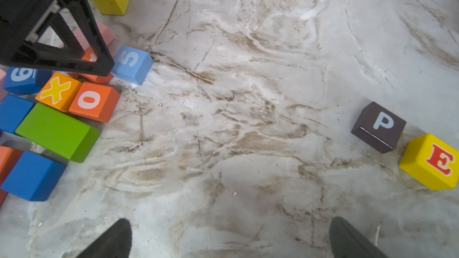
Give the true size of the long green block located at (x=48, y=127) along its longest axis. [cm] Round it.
6 cm
